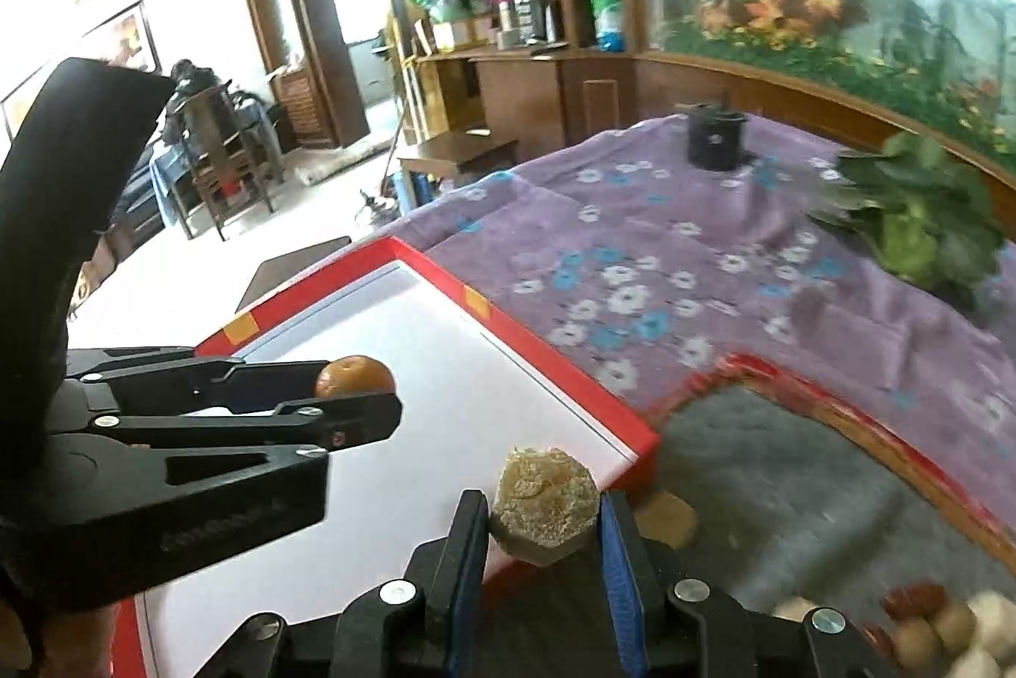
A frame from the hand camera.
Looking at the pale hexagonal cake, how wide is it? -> My estimate is 2.6 cm.
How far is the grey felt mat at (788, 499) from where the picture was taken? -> It's 17.5 cm away.
